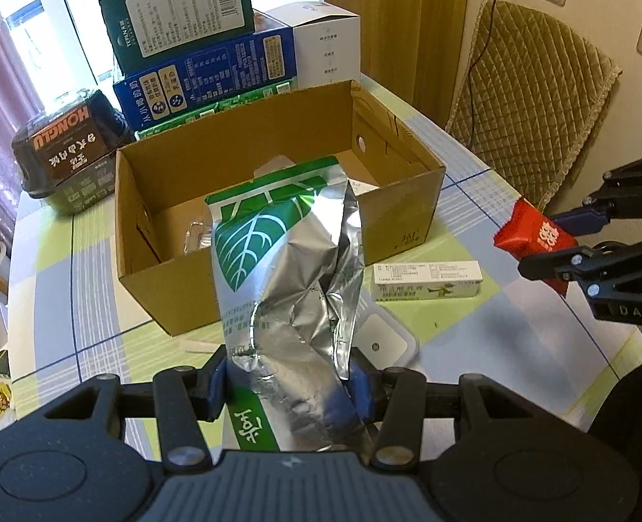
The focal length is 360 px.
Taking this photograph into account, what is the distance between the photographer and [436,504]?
47 mm

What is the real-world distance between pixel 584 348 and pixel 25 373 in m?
0.731

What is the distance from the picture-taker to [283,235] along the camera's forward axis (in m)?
0.139

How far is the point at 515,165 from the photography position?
881 mm

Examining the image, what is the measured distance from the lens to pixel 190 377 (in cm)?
9.7

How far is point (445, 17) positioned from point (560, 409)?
39.16 inches

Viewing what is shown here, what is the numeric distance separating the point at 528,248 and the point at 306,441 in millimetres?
177

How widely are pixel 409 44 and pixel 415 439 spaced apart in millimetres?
1010

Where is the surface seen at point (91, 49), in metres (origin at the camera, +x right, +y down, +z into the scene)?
(-1.033, -0.993, 1.170)

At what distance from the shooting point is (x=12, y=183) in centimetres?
111.4

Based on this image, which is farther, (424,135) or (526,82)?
(526,82)

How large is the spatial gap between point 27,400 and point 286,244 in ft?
1.465

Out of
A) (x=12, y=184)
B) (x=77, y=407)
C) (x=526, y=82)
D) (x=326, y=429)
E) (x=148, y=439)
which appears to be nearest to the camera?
(x=77, y=407)

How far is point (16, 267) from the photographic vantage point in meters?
0.437

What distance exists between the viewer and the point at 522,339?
0.364 m

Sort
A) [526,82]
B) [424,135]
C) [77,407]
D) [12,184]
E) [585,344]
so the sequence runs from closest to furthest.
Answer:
[77,407] → [585,344] → [424,135] → [526,82] → [12,184]

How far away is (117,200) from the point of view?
1.082 ft

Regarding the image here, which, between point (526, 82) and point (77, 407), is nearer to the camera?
point (77, 407)

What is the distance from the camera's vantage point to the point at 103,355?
0.363 m

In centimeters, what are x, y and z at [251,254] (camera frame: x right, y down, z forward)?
(-2.7, -0.3, 13.7)

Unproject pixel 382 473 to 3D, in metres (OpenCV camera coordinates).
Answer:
(0.012, 0.039, 0.057)

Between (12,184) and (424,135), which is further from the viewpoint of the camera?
(12,184)

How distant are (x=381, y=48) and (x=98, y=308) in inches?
33.77
